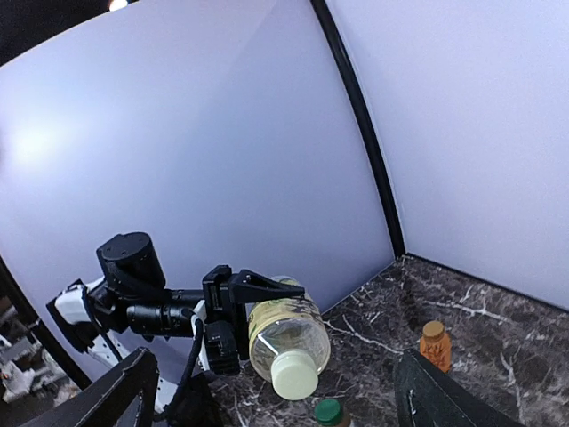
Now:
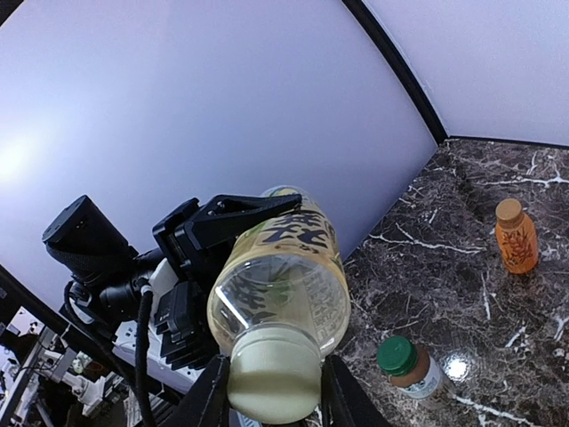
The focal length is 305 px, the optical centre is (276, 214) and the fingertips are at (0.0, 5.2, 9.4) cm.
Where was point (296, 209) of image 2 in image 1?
[302, 297]
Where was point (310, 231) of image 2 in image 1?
[313, 313]
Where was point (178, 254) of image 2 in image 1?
[212, 300]
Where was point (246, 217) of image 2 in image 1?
[270, 292]
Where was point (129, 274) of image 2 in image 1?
[162, 302]
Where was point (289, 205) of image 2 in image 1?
[297, 293]
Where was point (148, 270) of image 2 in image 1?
[180, 304]
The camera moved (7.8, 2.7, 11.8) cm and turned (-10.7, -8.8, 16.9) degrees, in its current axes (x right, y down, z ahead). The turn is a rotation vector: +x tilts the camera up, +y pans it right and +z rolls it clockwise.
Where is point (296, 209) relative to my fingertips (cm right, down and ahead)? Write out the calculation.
Same point in image 1: (302, 297)
Lens distortion: small
With the camera's turn undone = (302, 297) rotated by (10.7, 8.8, -16.9) degrees = (363, 222)
Parallax in x = 363 − 296 = 67 px
Pixels from centre = 363 − 276 = 87 px
Depth = (focal length × move right − pixels from centre × move ahead) ÷ parallax = (305 × 7.8 − 87 × 11.8) ÷ 67 = (2379 − 1026.6) ÷ 67 = 1352.4 ÷ 67 = 20.2 cm
Right of the camera = (x − centre x) × depth ÷ focal length = (296 − 276) × 20.2 ÷ 305 = 1.3 cm
Down from the camera = (y − centre y) × depth ÷ focal length = (209 − 214) × 20.2 ÷ 305 = -0.3 cm
From the fingertips = (right, down, depth) − fingertips = (1.3, -0.3, 20.2) − (0.0, 5.2, 9.4) = (1.3, -5.5, 10.8) cm
Between the fingers? no
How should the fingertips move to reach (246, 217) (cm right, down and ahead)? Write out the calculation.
Same point in image 1: (270, 292)
Lens distortion: small
With the camera's turn undone = (270, 292) rotated by (10.7, 8.8, -16.9) degrees = (330, 226)
Parallax in x = 330 − 246 = 84 px
Pixels from centre = 330 − 276 = 54 px
Depth = (focal length × move right − pixels from centre × move ahead) ÷ parallax = (305 × 7.8 − 54 × 11.8) ÷ 84 = (2379 − 637.2) ÷ 84 = 1741.8 ÷ 84 = 20.7 cm
Right of the camera = (x − centre x) × depth ÷ focal length = (246 − 276) × 20.7 ÷ 305 = -2.0 cm
Down from the camera = (y − centre y) × depth ÷ focal length = (217 − 214) × 20.7 ÷ 305 = 0.2 cm
From the fingertips = (right, down, depth) − fingertips = (-2.0, 0.2, 20.7) − (0.0, 5.2, 9.4) = (-2.0, -5.0, 11.3) cm
Between the fingers? no
